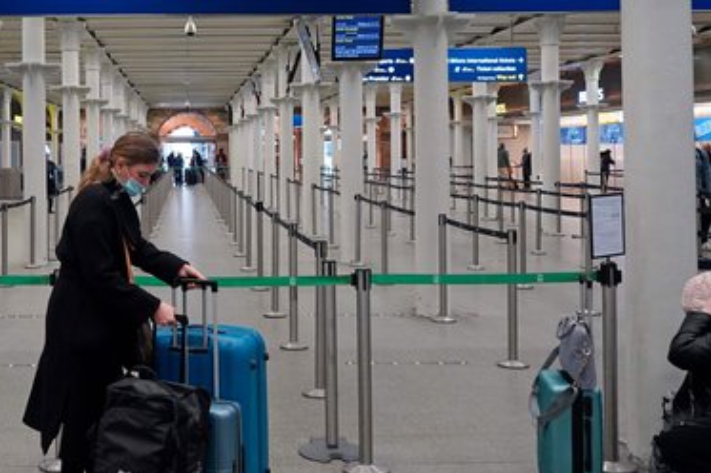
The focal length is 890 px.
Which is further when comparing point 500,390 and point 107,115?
point 107,115

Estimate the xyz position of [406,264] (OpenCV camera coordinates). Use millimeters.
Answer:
(768, 413, 13684)

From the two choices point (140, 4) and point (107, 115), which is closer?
point (140, 4)

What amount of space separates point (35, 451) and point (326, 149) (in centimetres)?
5178

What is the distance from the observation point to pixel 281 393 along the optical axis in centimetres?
626

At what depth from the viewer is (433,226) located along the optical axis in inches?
379

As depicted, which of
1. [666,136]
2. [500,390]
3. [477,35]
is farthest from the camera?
[477,35]

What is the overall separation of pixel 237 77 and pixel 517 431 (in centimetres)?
2688

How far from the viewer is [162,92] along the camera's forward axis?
39.2 meters

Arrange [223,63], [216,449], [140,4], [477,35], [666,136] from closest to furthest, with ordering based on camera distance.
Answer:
[216,449] < [666,136] < [140,4] < [477,35] < [223,63]

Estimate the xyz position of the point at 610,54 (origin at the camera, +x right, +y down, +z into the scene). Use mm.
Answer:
(7170, -5163, 25543)

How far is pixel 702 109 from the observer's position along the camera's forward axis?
2657 cm

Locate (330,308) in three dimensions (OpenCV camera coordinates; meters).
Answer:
(-0.14, 0.40, 4.97)

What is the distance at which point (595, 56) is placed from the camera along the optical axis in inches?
1014

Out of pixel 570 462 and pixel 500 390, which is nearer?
pixel 570 462

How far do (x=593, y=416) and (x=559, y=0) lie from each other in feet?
18.8

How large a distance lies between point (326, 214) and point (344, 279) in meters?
16.9

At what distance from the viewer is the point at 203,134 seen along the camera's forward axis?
201 feet

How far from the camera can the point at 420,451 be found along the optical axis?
16.6 ft

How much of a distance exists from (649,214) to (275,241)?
519 centimetres

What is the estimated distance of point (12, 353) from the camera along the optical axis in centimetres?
724

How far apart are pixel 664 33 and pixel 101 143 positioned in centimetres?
2221

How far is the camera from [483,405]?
6023mm
